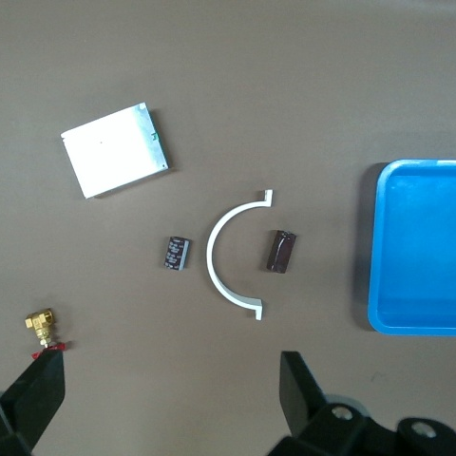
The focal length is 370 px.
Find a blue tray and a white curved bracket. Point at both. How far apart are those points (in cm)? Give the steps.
Blue tray: pixel (433, 254), depth ≈ 56.8 cm
White curved bracket: pixel (250, 303), depth ≈ 56.8 cm
Gap across the image ≈ 29.6 cm
Depth gap = 56.8 − 56.8 = 0.0 cm
Straight-line distance = √(gap across the image² + depth gap²) = √(29.6² + 0.0²) = 29.6 cm
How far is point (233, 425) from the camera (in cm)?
61.8
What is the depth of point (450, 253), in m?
0.567
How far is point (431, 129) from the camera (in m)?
0.548
